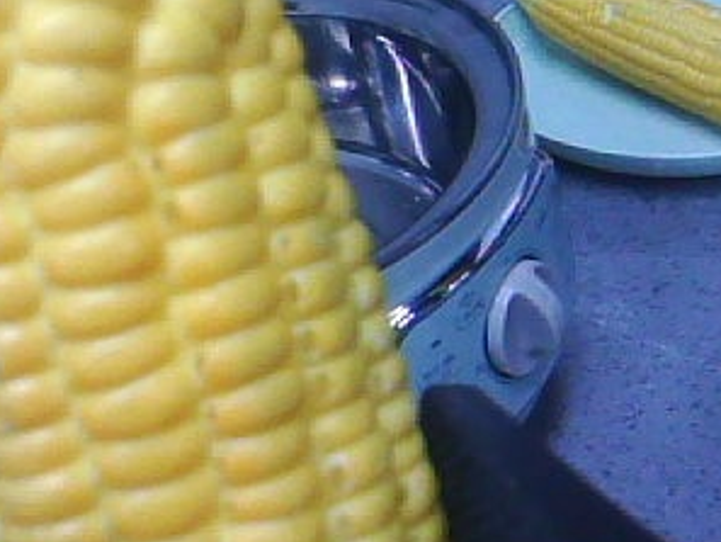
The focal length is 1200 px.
Measured from the camera, the corn cob located at (81, 249) is 0.083m away.
The vector from the corn cob located at (81, 249) to pixel (176, 161) has a length of 0.009m.
Pixel (78, 6) is at a depth of 0.080m.
Weighing pixel (418, 61) against pixel (581, 132) for camera distance, the nearer is pixel (418, 61).
